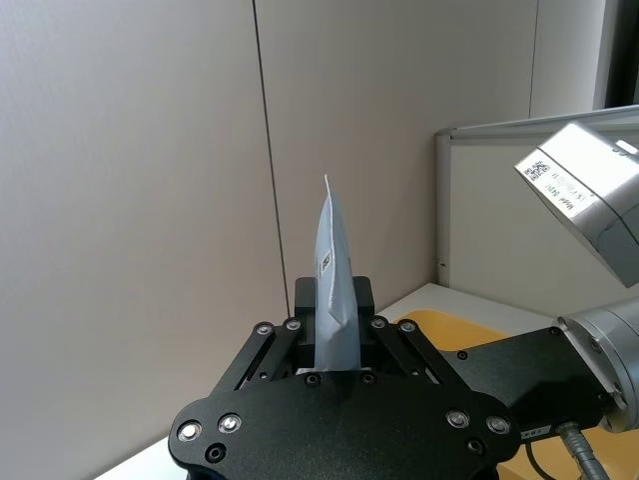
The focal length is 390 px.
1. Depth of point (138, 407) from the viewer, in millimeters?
516 mm
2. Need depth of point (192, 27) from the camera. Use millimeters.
466 mm
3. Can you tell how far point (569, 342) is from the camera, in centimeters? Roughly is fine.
19 cm
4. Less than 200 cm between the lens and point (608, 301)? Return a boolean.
true
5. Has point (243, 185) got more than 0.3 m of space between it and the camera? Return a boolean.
true
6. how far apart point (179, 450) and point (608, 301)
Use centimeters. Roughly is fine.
82 cm
